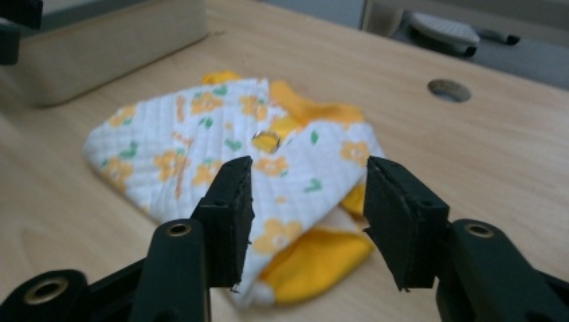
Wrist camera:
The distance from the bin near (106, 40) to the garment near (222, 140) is 20 centimetres.
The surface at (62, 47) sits 28 centimetres from the camera.
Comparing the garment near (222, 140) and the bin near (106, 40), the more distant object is the bin.
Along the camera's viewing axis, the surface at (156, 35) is 36 centimetres out.
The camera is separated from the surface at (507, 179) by 25 centimetres.
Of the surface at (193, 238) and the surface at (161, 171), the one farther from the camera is the surface at (161, 171).
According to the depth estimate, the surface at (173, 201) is 20 centimetres from the camera.
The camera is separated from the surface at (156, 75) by 35 centimetres.
